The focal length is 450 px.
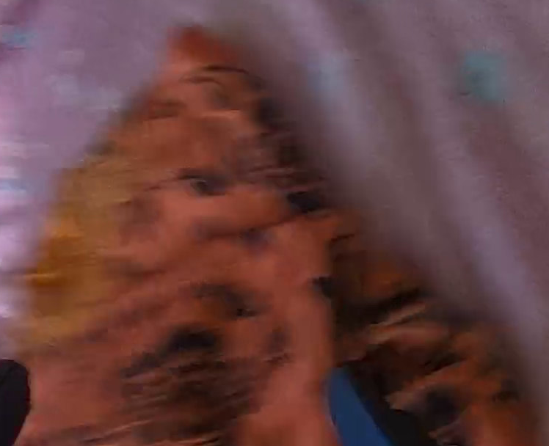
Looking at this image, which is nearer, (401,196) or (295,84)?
(401,196)

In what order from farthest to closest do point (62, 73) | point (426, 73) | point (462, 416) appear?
point (62, 73), point (426, 73), point (462, 416)

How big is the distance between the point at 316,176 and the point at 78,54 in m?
0.267

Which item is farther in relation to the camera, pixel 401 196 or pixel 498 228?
pixel 401 196

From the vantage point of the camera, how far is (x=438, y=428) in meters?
0.139

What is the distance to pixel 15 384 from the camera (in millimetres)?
89

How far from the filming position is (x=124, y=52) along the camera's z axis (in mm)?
303

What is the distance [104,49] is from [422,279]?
0.948 ft

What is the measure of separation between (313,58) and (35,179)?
0.318 m

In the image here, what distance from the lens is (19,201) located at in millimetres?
419

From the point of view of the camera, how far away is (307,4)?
0.669ft

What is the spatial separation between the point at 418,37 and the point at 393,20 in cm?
1.4

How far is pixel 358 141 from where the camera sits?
0.190m

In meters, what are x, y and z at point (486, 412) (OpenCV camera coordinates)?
(0.078, 0.064, 0.137)

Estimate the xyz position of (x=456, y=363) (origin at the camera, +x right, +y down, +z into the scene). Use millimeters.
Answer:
(68, 49, 150)

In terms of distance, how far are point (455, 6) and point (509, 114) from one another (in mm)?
49

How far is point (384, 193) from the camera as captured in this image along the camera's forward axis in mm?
182

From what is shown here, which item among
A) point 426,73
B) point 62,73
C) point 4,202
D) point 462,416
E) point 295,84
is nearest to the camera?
point 462,416

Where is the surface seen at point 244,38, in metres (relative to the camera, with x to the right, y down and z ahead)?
(-0.013, -0.100, 0.232)

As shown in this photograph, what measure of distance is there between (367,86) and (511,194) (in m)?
0.076

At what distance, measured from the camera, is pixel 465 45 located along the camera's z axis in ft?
0.518

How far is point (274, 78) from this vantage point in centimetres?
21.9

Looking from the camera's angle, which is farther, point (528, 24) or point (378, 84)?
point (378, 84)
